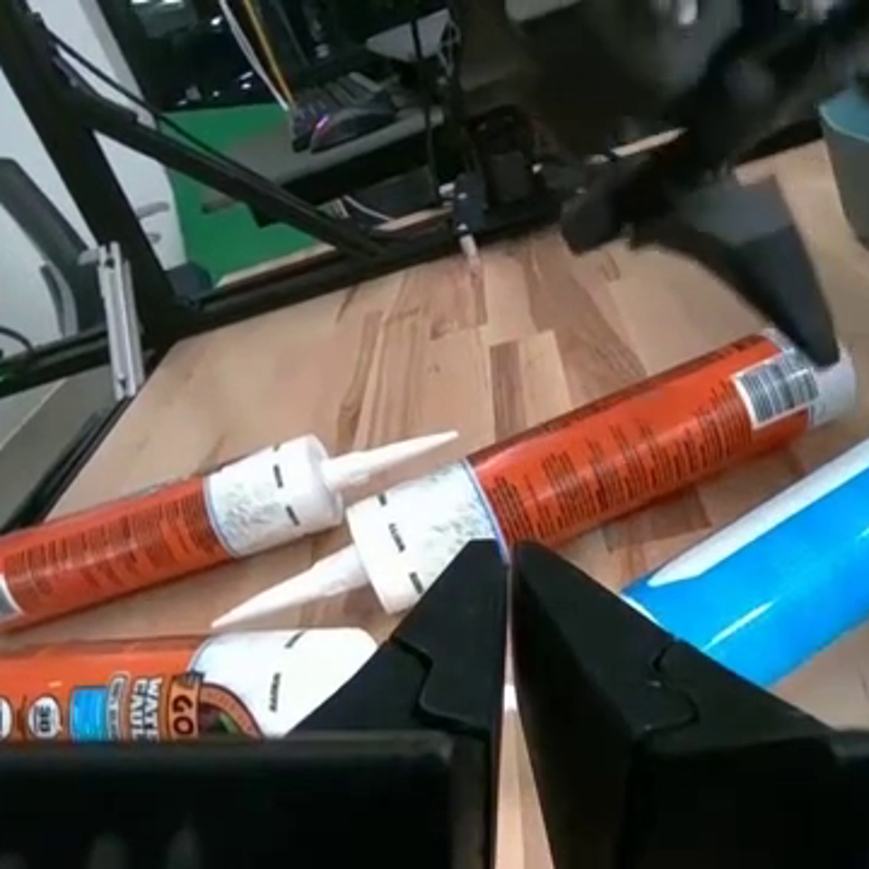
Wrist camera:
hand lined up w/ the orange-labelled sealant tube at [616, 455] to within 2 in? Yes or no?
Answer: no
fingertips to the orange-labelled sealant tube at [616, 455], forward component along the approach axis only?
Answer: 8.0 in
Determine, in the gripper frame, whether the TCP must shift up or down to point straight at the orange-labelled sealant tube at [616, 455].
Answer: down
